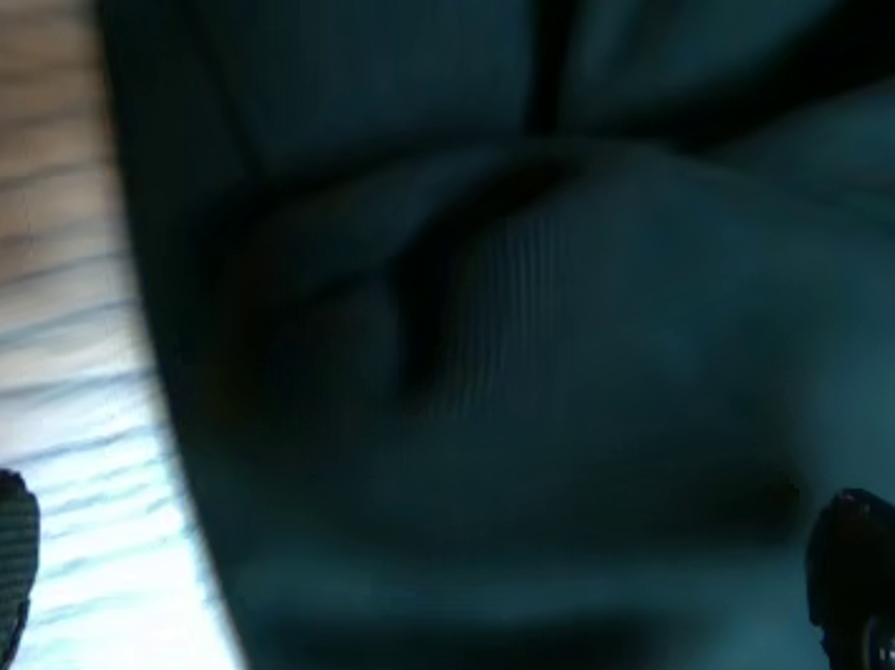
Is the gripper's aim off the dark fabric at (674, 89) by no more than 30mm?
1: Yes 2: No
-> 2
Quick one: depth of the dark fabric at (674, 89)?
1: 89mm 2: 144mm 3: 55mm 4: 232mm
-> 2
